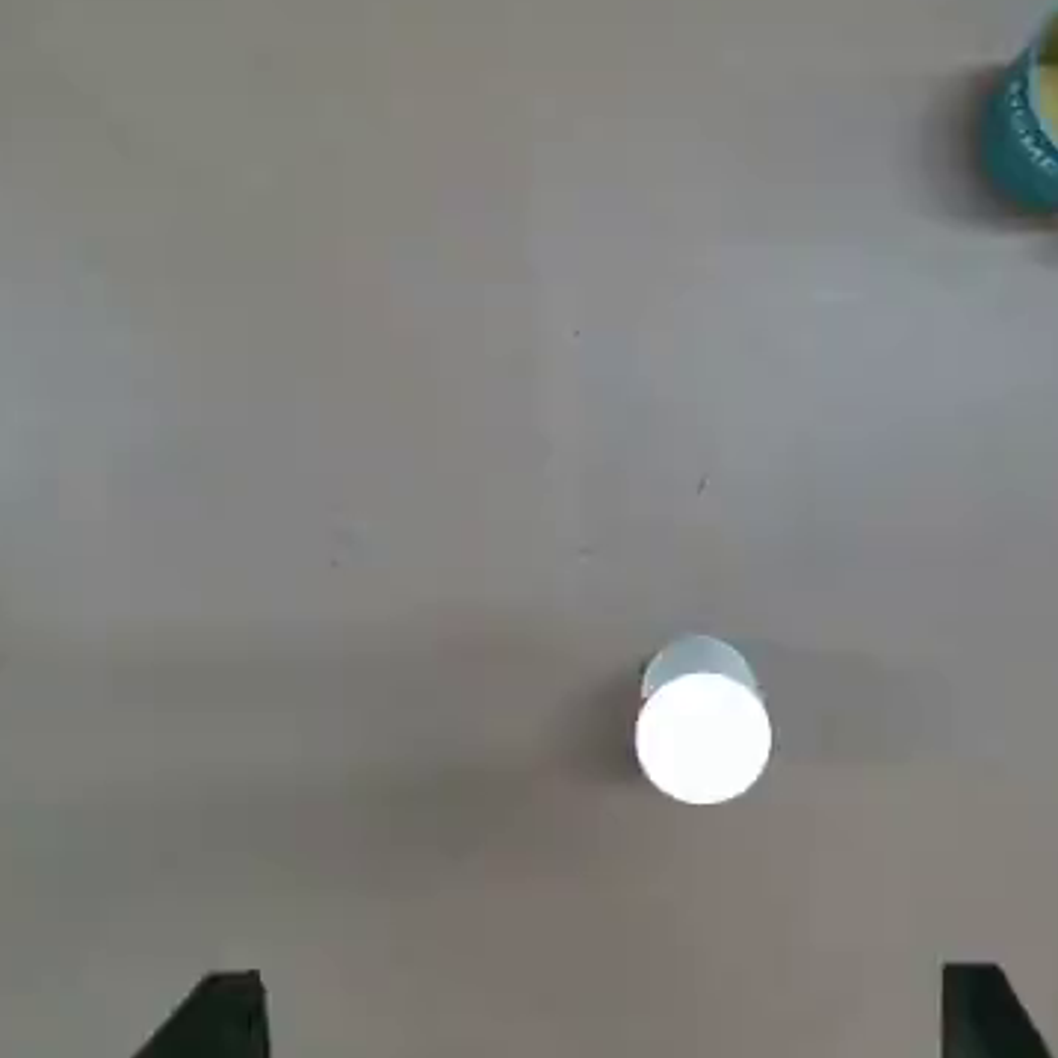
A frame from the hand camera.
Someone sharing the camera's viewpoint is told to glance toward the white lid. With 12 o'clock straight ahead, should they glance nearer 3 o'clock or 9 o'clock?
3 o'clock
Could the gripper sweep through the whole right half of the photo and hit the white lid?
yes
